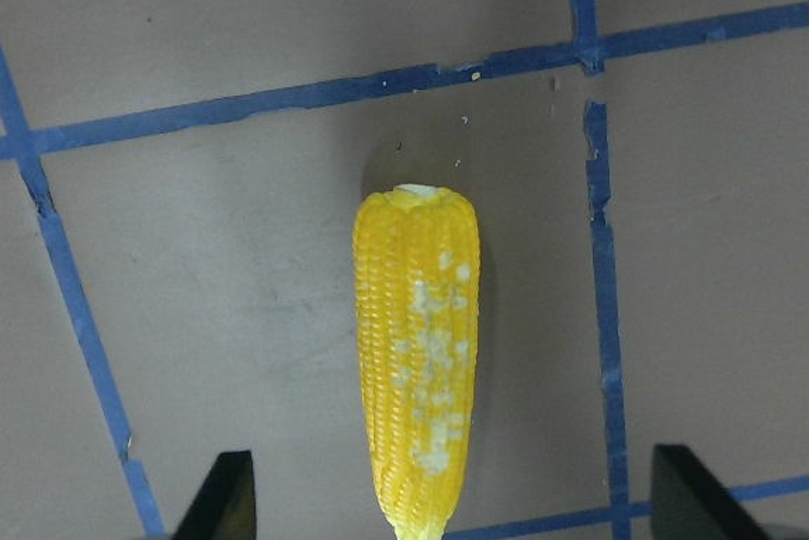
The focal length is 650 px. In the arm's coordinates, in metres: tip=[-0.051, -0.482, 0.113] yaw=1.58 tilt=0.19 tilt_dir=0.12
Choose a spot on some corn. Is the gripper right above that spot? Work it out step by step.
Corn: pixel (417, 356)
Spot straight below the gripper: (427, 330)
Offset right in the picture ≈ -0.004 m
Offset up in the picture ≈ -0.010 m
Picture right, in the arm's axes = (cos(yaw), sin(yaw)) = (cos(1.58), sin(1.58)) = (-0.009, 1.000)
Picture up, in the arm's axes = (-sin(yaw), cos(yaw)) = (-1.000, -0.009)
Move = offset right · picture right + offset up · picture up = -0.004 · (-0.009, 1.000) + (-0.010) · (-1.000, -0.009) = (0.010, -0.004) m
Goal = tip + move = (-0.051, -0.482) + (0.010, -0.004) = (-0.041, -0.486) m
Distance to move = √(0.010² + (-0.004)²) = 0.011 m
Lined up (within 0.02 m)? 0.011 < 0.02, so yes
